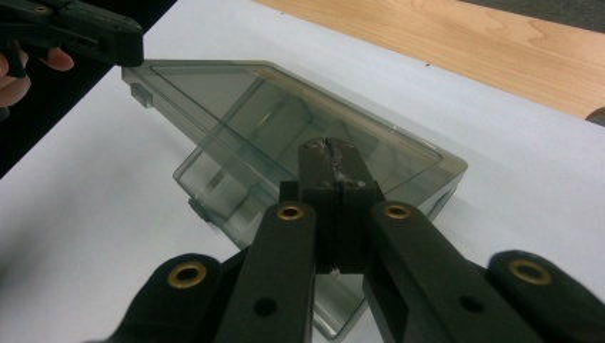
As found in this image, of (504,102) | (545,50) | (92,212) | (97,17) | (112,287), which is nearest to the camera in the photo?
(97,17)

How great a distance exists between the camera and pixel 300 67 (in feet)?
1.121

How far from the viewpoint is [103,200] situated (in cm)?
35.7

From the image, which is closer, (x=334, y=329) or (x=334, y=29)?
(x=334, y=329)

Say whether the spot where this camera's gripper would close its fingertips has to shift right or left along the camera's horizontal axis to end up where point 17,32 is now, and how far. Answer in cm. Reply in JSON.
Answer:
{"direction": "left", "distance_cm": 15.7}

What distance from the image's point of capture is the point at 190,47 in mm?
423

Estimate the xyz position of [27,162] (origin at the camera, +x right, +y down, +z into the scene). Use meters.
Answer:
(-0.391, -0.013, 0.439)

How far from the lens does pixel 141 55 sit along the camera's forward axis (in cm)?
18.7

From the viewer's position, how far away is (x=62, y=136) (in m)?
0.437

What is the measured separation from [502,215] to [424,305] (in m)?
0.210

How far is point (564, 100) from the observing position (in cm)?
25.7

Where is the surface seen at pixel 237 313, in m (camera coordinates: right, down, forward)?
(-0.010, 0.021, 0.046)

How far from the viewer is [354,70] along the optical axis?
1.033 ft

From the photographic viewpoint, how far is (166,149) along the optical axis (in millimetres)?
358

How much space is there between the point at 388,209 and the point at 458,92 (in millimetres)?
238

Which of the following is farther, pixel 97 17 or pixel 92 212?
pixel 92 212

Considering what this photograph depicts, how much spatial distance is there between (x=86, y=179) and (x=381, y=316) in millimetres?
424

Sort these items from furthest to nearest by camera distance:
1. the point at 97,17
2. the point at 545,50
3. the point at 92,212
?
the point at 92,212 > the point at 545,50 > the point at 97,17

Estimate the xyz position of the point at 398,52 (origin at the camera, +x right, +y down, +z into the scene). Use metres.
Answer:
(0.104, -0.128, 0.332)

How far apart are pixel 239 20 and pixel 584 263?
428 millimetres

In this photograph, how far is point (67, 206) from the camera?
374 millimetres

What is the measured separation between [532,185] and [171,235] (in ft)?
1.017

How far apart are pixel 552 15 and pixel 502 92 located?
1.127 meters

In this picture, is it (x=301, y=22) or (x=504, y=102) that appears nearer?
(x=504, y=102)

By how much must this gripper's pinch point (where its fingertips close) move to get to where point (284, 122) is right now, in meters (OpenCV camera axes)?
(-0.024, -0.048, 0.154)

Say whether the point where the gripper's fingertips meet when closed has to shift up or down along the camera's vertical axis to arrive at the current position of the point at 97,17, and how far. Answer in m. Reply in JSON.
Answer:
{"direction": "up", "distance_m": 0.092}

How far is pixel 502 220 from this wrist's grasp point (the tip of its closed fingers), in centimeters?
17.1
